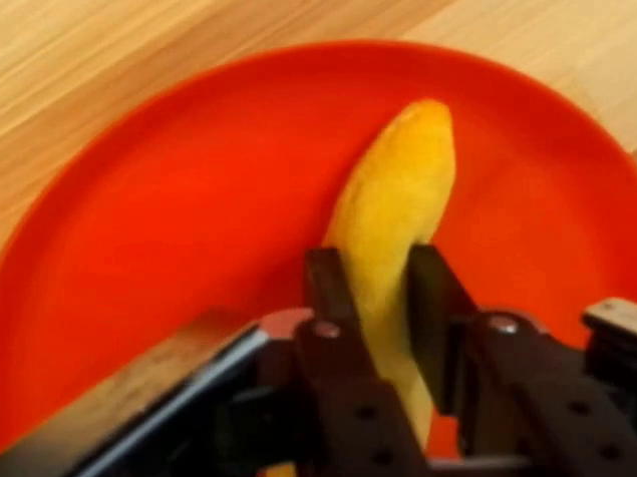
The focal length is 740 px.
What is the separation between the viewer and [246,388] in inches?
4.87

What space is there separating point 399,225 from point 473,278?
4.3cm

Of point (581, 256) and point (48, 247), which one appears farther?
point (581, 256)

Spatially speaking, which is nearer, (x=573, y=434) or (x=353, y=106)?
(x=573, y=434)

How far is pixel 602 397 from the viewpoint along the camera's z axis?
0.342ft

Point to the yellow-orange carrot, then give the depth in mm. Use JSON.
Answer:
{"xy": [397, 176], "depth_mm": 173}

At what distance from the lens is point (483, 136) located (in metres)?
0.190

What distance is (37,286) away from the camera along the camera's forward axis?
17.8 centimetres

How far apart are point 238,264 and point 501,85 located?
0.255 ft

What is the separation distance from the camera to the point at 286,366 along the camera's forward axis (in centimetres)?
12.7

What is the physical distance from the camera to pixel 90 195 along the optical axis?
0.174 meters

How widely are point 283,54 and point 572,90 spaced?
7.9 cm

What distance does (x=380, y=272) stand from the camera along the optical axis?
0.168 meters

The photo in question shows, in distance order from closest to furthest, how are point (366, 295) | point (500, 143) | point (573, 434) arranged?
point (573, 434) → point (366, 295) → point (500, 143)

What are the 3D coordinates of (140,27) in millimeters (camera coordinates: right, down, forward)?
(-42, -50, 169)

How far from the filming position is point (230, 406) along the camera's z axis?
119 millimetres

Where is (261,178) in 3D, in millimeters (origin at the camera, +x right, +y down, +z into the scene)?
(-15, -15, 184)
